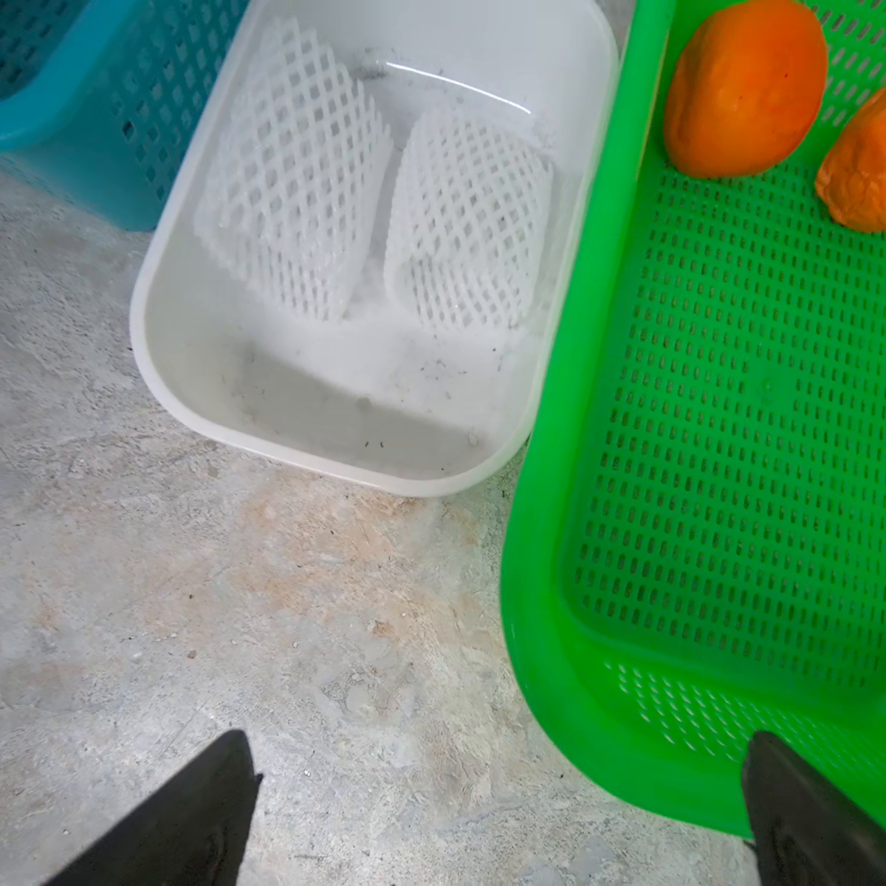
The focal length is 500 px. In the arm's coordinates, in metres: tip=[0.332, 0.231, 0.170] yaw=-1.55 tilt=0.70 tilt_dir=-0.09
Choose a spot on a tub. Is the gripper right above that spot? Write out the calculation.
Tub: at (303, 407)
Going straight down, the gripper lands at: (463, 656)
Offset right in the image ≈ -0.086 m
Offset up in the image ≈ 0.115 m
Image right, in the arm's axes = (cos(yaw), sin(yaw)) = (cos(-1.55), sin(-1.55)) = (0.021, -1.000)
Image up, in the arm's axes = (-sin(yaw), cos(yaw)) = (1.000, 0.021)
Move = offset right × image right + offset up × image up = -0.086 × (0.021, -1.000) + 0.115 × (1.000, 0.021) = (0.113, 0.088) m
Goal = tip + move = (0.332, 0.231) + (0.113, 0.088) = (0.445, 0.319) m
Distance to move = √(0.113² + 0.088²) = 0.143 m
Lined up (within 0.02 m)? 0.143 ≥ 0.02, so no
